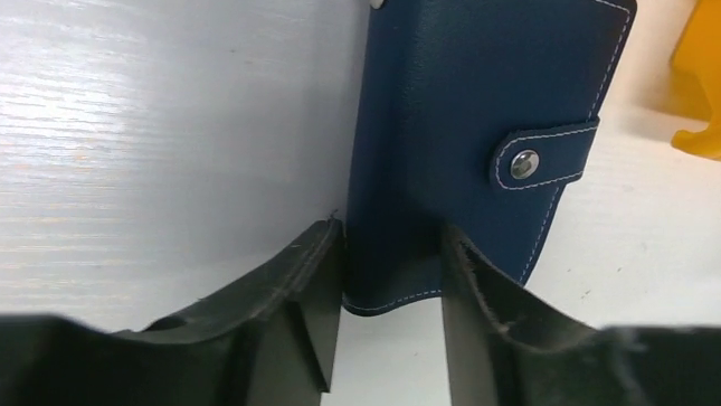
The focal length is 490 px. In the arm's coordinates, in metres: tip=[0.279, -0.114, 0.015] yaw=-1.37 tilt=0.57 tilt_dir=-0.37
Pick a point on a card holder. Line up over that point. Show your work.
Card holder: at (499, 27)
Where the gripper would land: (390, 231)
Error right in the image ≈ 0.026 m
Error up in the image ≈ 0.060 m
Image right, in the arm's axes = (cos(yaw), sin(yaw)) = (cos(-1.37), sin(-1.37)) = (0.199, -0.980)
Image up, in the arm's axes = (-sin(yaw), cos(yaw)) = (0.980, 0.199)
Move = error right × image right + error up × image up = 0.026 × (0.199, -0.980) + 0.060 × (0.980, 0.199) = (0.064, -0.014) m
Target = tip + move = (0.279, -0.114) + (0.064, -0.014) = (0.343, -0.128) m
Distance to move = √(0.064² + (-0.014)²) = 0.066 m
Lined up already (within 0.02 m)? 0.066 ≥ 0.02, so no
